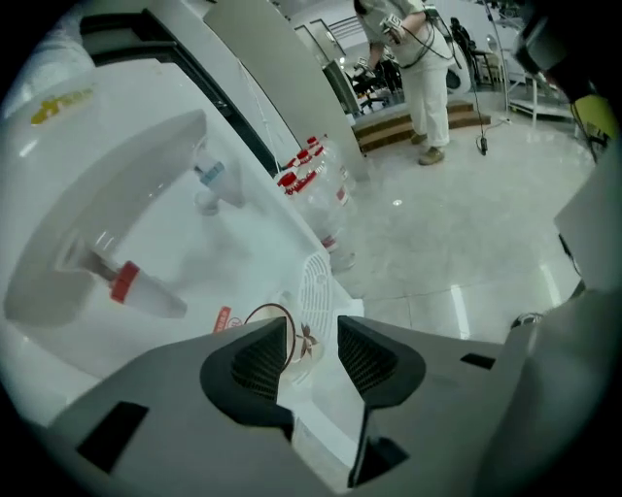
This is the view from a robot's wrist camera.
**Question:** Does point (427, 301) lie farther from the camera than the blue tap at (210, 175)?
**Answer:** Yes.

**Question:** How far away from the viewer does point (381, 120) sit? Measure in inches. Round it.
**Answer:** Approx. 64 in.

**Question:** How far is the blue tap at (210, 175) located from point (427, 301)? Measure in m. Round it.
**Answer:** Approx. 0.74 m.

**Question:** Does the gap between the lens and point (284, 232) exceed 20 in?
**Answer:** No.

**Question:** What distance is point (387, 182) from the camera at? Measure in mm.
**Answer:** Approx. 1097 mm.

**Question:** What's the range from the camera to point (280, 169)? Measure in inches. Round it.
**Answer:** Approx. 52 in.

